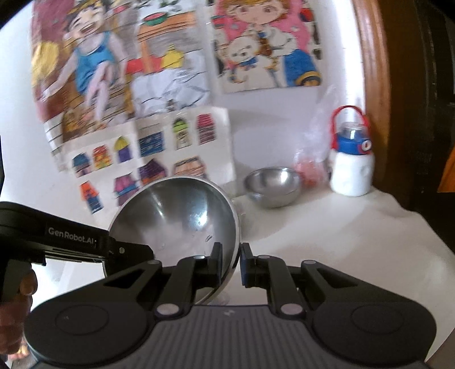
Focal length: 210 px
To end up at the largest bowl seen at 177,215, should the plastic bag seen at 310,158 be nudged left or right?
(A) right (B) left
B
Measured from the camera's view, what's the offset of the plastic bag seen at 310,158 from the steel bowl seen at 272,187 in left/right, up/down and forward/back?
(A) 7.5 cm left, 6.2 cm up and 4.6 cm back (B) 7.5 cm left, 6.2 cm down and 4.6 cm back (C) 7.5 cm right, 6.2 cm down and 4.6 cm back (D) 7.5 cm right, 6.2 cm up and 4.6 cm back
D
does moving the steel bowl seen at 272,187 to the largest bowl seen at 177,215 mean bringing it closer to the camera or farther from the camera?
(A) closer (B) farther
A
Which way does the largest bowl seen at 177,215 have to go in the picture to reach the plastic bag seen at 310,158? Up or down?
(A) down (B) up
B
